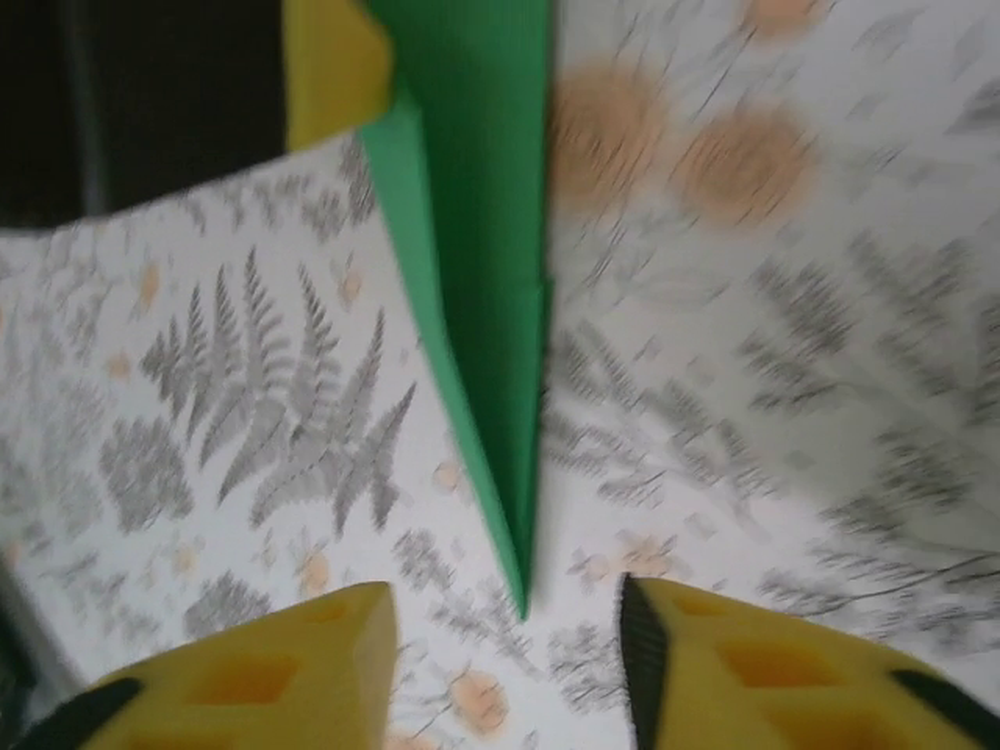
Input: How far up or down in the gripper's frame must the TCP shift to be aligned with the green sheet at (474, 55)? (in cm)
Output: up by 8.1 centimetres
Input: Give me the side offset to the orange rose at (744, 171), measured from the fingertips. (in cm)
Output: right by 5.6 centimetres
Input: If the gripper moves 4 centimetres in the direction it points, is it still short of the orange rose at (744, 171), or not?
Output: yes
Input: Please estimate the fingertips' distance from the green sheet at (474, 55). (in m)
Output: around 0.149 metres
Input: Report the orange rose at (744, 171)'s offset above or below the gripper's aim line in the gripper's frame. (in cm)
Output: up by 5.5 centimetres
